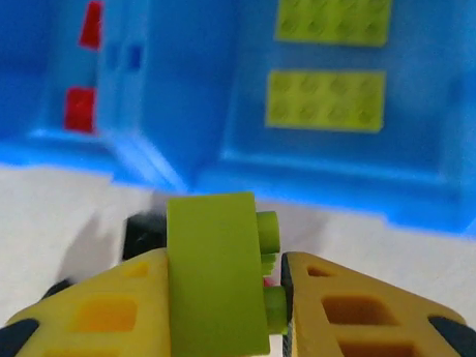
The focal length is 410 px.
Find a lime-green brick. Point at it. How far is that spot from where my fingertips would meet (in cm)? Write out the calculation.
Where the fingertips would meet: at (231, 275), depth ≈ 9.3 cm
Lime-green brick: at (219, 320), depth ≈ 7.9 cm
Forward = object depth − fingertip depth = 7.9 − 9.3 = -1.4 cm
Right of the fingertips ≈ -0.2 cm
Down from the fingertips ≈ 0.4 cm
Distance = √(forward² + right² + down²) = √((-1.4)² + (-0.2)² + 0.4²) = 1.5 cm
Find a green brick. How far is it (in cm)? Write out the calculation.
Pixel: (316, 15)
Edge pixels: (279, 14), (389, 18)
Apparent span = √((389 − 279)² + (18 − 14)²) = 110 px
True span ≈ 6.3 cm
Distance from the camera = focal length × true span / apparent span = 410 × 6.3 / 110 = 23.5 cm
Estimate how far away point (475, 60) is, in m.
0.191
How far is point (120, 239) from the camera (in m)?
0.299
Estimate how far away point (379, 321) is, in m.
0.067
